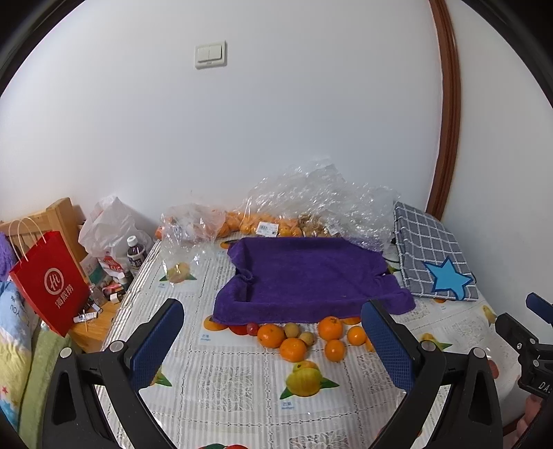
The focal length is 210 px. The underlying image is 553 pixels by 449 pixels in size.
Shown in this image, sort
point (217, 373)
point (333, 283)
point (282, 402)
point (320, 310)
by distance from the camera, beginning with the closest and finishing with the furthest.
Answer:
1. point (282, 402)
2. point (217, 373)
3. point (320, 310)
4. point (333, 283)

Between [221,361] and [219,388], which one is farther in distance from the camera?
[221,361]

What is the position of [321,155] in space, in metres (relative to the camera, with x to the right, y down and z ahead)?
(0.143, -0.254, 0.589)

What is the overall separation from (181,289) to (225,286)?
0.112 m

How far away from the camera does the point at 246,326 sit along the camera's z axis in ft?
1.086

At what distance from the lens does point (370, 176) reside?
62.8 centimetres

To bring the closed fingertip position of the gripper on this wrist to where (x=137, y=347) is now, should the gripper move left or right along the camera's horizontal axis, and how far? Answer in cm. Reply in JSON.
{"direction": "left", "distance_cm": 5.3}

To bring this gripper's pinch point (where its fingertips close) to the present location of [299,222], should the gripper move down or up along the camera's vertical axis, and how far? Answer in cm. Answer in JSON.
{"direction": "up", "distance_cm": 8.5}

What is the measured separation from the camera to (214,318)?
33.8 centimetres

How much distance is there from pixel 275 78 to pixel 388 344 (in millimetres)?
626

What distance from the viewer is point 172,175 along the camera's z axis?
1.943 ft

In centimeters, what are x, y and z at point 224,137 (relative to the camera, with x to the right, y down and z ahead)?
(-13.8, -29.3, 54.6)

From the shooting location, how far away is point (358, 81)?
18.19 inches

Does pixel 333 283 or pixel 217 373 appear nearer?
pixel 217 373

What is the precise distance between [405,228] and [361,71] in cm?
48.7

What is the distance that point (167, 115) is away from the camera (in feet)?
1.604

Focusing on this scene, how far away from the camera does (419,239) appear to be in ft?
1.646

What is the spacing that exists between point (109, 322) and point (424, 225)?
3.342 ft

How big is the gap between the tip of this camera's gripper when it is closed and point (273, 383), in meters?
0.214

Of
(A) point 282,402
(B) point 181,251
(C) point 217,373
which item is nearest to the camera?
(A) point 282,402

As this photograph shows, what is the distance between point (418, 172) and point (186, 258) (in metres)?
0.804

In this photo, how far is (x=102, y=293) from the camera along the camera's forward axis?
55.4 cm

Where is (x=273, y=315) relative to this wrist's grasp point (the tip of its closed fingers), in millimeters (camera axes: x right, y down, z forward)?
(1, 94, 219)

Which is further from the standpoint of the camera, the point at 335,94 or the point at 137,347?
the point at 335,94

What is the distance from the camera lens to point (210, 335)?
32.3 cm

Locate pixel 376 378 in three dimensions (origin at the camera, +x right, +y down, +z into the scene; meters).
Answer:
(0.161, 0.215, 0.250)

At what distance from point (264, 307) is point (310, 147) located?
1.525ft
